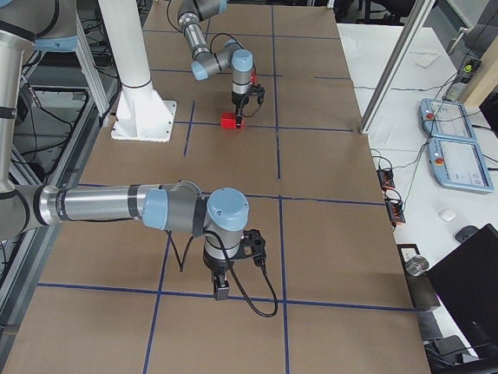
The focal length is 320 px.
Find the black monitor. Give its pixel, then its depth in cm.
(467, 278), 85.5 cm
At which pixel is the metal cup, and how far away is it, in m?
(416, 265), 1.087 m
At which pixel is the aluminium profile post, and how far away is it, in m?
(422, 13), 1.015 m
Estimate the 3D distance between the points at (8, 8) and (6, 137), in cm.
21.4
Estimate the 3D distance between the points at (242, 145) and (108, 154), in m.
0.574
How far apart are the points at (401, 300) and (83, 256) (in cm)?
104.6
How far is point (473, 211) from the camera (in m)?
1.327
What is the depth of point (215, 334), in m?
0.951
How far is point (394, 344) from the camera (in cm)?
93.3
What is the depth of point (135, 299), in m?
1.009
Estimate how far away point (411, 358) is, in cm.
91.3
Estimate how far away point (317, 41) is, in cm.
189.7
